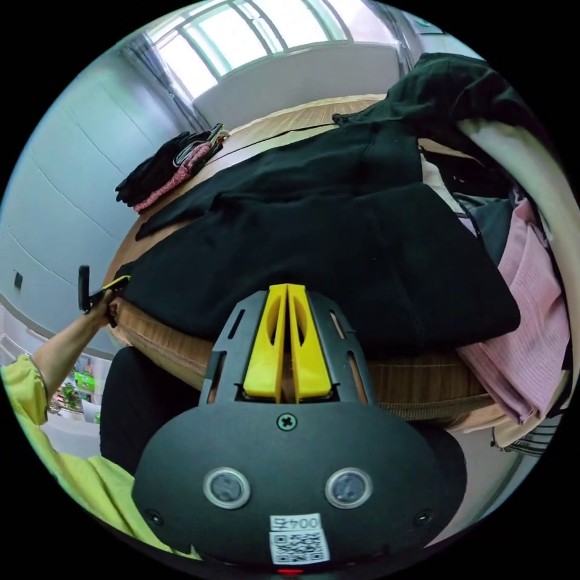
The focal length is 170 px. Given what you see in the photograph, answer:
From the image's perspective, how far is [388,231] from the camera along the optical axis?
6.18 inches

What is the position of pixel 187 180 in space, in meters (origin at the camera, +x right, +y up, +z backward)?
(-0.481, 0.526, -0.586)

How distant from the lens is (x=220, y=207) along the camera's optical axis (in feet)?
0.92

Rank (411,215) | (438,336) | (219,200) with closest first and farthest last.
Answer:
(438,336) → (411,215) → (219,200)

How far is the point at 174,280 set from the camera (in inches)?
9.97

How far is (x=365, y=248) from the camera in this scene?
0.16 metres

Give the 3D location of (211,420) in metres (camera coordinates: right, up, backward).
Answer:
(-0.026, -0.041, -0.043)

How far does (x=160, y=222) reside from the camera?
453mm

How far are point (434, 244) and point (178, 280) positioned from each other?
0.36m

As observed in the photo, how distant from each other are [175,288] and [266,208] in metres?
0.20

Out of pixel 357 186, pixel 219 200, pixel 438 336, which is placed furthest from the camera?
pixel 219 200

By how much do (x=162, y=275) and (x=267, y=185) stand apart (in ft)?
0.87

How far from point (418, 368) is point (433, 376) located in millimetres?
17

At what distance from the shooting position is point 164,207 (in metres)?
0.51

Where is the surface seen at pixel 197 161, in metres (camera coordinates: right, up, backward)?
(-0.444, 0.633, -0.574)

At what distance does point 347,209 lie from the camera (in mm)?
188

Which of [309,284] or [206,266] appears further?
[206,266]

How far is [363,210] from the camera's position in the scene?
7.00 inches

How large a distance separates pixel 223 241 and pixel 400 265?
237mm

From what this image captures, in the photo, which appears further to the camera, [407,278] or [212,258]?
[212,258]

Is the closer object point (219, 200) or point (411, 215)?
point (411, 215)

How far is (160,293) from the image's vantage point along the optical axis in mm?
259

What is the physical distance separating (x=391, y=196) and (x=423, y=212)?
0.04 meters
